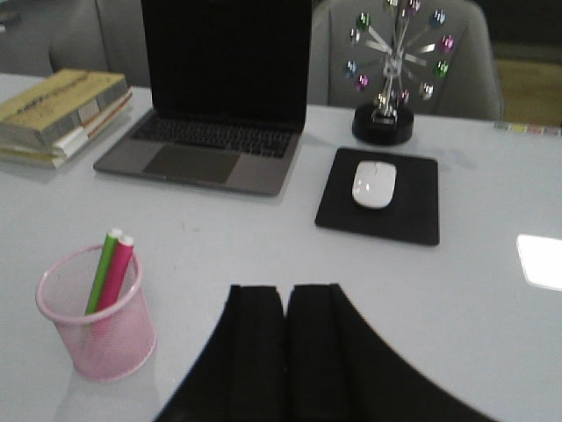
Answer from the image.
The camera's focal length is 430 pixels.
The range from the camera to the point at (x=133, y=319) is 39.5 centimetres.
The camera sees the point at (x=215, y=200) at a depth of 63.8 centimetres.
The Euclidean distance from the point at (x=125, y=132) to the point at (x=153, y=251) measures 33.0 centimetres.
